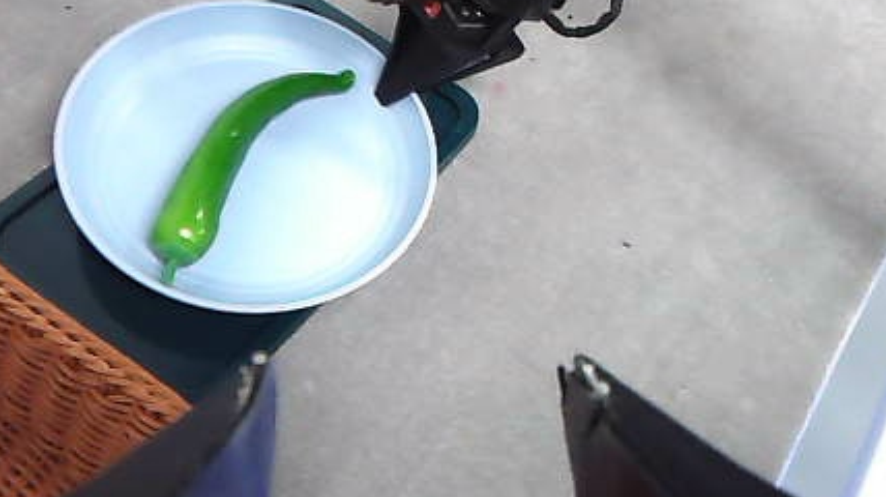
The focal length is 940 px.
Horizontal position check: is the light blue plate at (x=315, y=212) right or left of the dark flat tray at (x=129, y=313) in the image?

right

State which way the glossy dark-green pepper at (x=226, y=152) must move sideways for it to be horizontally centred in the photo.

right

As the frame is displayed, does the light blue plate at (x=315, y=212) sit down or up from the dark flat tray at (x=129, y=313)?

up

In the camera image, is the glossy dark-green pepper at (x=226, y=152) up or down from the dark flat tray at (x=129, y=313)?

up

